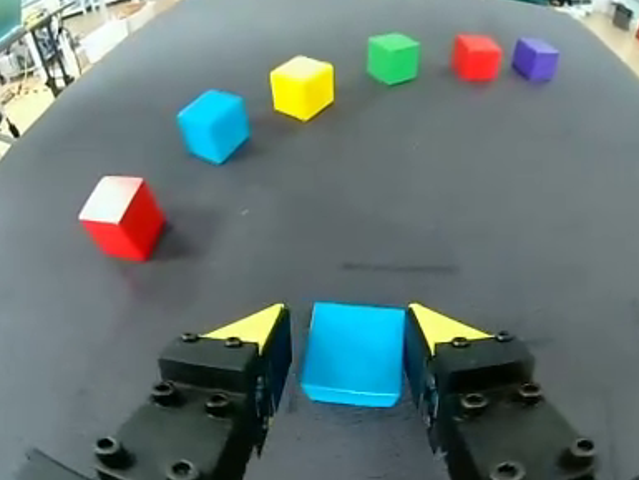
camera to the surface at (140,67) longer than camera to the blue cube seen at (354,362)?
Yes
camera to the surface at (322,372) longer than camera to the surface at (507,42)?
No
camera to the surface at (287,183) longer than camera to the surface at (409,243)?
Yes
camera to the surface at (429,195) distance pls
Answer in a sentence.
The surface at (429,195) is at a depth of 7.0 inches.
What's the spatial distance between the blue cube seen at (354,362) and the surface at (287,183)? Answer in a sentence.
The straight-line distance between the blue cube seen at (354,362) and the surface at (287,183) is 4.5 inches.
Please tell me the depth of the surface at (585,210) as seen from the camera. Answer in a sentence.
The image puts the surface at (585,210) at a depth of 6.3 inches.
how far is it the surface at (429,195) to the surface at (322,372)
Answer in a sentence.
The surface at (429,195) and the surface at (322,372) are 4.5 inches apart.
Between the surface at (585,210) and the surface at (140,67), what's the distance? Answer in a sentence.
In the real scene, the surface at (585,210) and the surface at (140,67) are separated by 16.1 inches, point to point.
